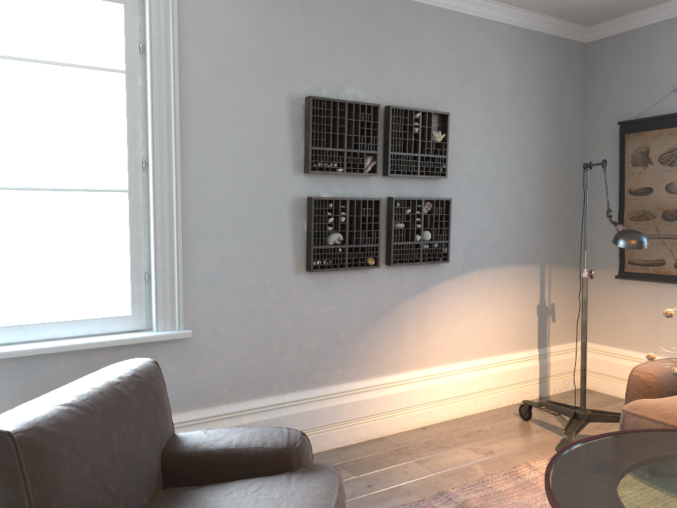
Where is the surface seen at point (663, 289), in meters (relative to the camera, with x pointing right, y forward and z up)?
(2.24, 4.04, -0.27)

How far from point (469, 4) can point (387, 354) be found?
7.54 feet

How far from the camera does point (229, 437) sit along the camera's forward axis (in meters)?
2.11

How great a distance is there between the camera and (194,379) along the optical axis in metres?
2.96

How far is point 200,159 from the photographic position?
2933 millimetres

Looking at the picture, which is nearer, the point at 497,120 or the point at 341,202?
the point at 341,202

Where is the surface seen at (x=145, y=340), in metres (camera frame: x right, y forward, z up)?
(-0.91, 2.76, -0.42)

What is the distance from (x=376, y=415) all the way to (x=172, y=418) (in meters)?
1.23

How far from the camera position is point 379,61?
3480 mm

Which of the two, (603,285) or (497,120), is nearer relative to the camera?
(497,120)

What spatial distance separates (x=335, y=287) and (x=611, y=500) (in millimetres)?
1926

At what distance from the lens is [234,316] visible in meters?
3.06

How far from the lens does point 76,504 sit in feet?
5.25

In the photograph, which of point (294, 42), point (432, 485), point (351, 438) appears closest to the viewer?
point (432, 485)

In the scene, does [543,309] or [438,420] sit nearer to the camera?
[438,420]

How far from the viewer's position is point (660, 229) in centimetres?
400

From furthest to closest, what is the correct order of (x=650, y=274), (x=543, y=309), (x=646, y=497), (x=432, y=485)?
1. (x=543, y=309)
2. (x=650, y=274)
3. (x=432, y=485)
4. (x=646, y=497)

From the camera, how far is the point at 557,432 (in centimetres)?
360

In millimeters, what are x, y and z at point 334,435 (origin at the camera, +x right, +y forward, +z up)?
(-25, 3369, -1065)

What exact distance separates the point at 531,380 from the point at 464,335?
28.9 inches

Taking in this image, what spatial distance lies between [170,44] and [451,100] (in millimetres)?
1828

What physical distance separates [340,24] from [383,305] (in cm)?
166

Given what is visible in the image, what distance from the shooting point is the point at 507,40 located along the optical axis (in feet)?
13.2
